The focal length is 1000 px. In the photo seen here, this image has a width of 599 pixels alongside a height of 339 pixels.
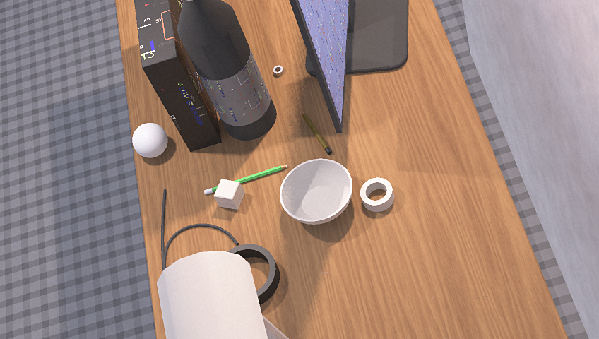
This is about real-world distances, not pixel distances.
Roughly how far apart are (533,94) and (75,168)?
4.477ft

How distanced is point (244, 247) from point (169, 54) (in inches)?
11.87

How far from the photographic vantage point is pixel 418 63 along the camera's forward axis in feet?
5.304

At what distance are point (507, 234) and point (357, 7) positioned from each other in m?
0.512

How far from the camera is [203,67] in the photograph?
1471 mm

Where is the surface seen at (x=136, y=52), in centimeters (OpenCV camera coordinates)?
(-29.0, -20.8, 178.7)

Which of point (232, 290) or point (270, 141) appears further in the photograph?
point (270, 141)

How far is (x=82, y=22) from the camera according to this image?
306.0 cm

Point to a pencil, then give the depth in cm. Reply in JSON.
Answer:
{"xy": [250, 177], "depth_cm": 156.1}

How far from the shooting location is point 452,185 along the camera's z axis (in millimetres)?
1472

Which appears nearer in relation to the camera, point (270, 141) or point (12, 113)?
point (270, 141)

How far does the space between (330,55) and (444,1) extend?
1.405 meters

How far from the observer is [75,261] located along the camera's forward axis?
255.6 centimetres

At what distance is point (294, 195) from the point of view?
151.4cm

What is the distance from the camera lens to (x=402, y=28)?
1654mm

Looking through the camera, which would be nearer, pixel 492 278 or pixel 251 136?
pixel 492 278

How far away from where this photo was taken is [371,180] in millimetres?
1488

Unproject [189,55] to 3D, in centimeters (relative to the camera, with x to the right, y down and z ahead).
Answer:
(-16.1, -16.7, 147.0)
